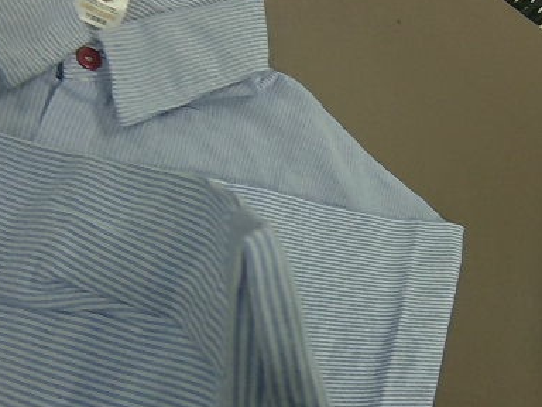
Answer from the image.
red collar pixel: red collar not found
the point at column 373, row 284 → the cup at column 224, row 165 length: not in frame
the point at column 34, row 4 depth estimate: 32.9 cm
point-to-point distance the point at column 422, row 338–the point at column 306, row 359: 26.3 cm
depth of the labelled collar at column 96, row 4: 34.8 cm
